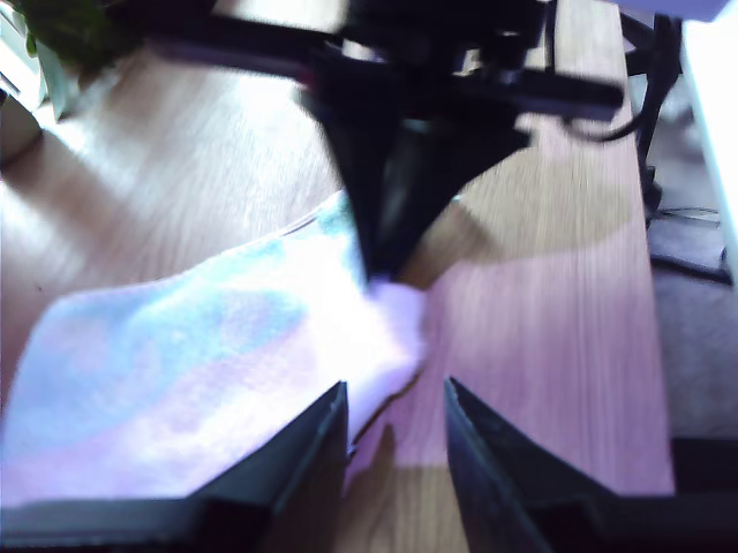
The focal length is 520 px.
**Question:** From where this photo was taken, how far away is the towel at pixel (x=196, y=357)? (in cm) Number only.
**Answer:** 25.9

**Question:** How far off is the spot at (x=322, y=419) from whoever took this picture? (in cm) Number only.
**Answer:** 10.7

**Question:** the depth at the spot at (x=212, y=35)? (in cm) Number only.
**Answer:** 15.8

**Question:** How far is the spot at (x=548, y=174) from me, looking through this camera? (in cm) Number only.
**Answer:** 26.3

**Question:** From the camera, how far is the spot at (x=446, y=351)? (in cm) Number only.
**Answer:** 22.7

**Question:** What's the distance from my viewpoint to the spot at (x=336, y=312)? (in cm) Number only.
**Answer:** 25.1

